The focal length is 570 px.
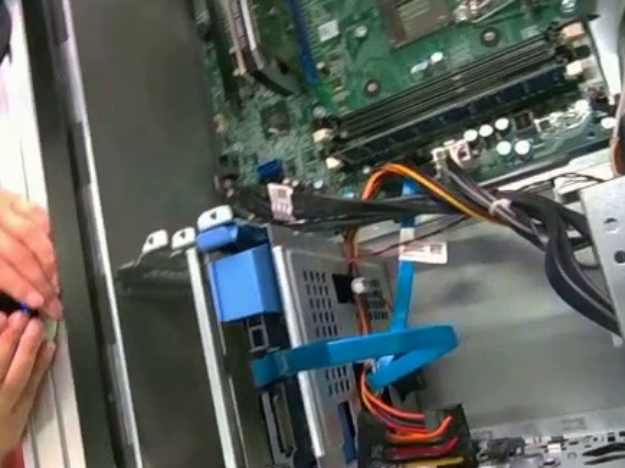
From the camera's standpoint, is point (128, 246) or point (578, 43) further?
point (578, 43)

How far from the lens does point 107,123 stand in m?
0.30

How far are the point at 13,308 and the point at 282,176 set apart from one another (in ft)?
0.92

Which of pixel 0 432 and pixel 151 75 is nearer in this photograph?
pixel 151 75

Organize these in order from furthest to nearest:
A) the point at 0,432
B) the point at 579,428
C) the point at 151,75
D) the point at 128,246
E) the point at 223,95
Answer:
the point at 0,432, the point at 223,95, the point at 151,75, the point at 579,428, the point at 128,246

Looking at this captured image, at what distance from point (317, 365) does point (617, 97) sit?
234mm

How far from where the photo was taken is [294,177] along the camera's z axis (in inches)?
15.58

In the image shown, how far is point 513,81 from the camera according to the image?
0.31 meters

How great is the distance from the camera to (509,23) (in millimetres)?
344

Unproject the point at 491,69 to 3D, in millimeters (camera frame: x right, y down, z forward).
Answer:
(103, -95, 339)

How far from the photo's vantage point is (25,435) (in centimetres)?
51.4

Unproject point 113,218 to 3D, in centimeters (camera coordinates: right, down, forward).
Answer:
(-9.7, -0.8, 27.6)

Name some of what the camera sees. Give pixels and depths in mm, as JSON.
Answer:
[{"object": "disk", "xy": [278, 412], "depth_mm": 229}]

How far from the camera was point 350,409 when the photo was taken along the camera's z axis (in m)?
0.26

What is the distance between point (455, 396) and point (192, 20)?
33.6 centimetres

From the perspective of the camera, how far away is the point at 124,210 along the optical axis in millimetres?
289

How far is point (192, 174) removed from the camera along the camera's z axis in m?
0.38

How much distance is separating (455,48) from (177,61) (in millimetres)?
191
